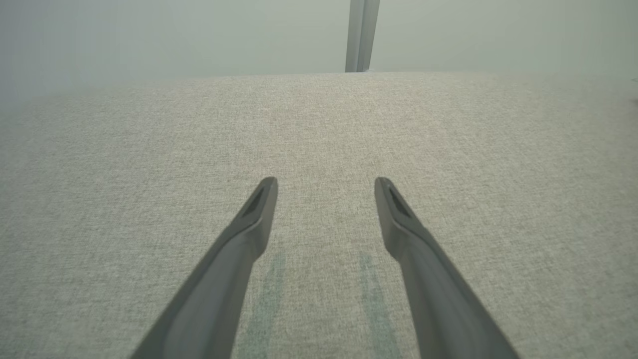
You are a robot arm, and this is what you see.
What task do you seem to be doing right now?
No particular task is clear, as my open gripper is just facing an empty fabric-like surface.
Which is closer: the point at 305,282, the point at 279,42?
the point at 305,282
Which is nearest the camera out of the pale upright metal post @ 361,34 and the point at 394,138?
the point at 394,138
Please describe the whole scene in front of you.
I see a wide, plain, light grey-beige surface with a fine, fabric-like texture. Behind it is a pale, smooth background with a grey upright post near the top of the view. My two grey gripper fingers reach in from the bottom, and no loose objects lie on the surface.
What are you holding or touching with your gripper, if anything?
I'm not holding anything; there is nothing between my fingers.
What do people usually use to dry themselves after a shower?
A towel.
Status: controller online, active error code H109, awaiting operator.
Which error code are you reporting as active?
Error code H109.
